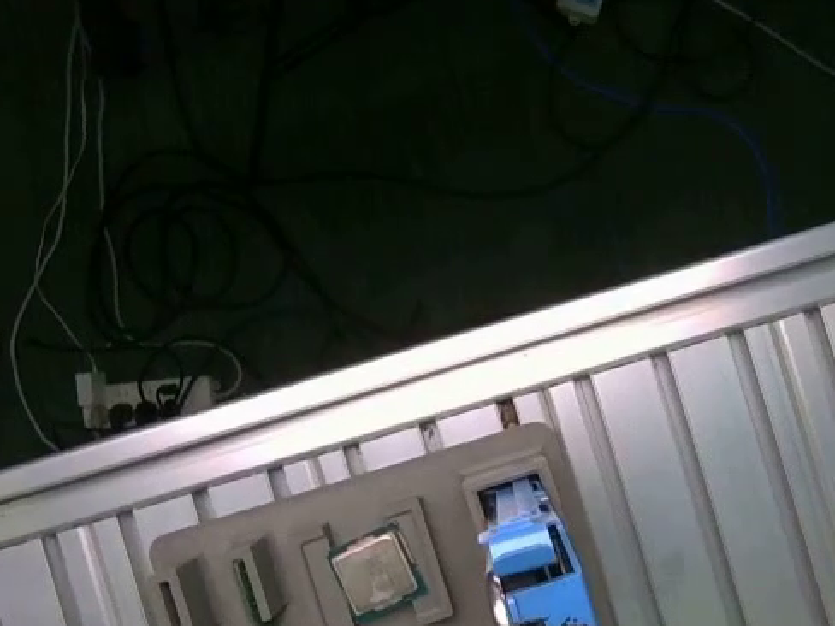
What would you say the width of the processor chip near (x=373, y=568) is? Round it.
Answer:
3 cm
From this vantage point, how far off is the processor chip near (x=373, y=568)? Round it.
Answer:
32 cm
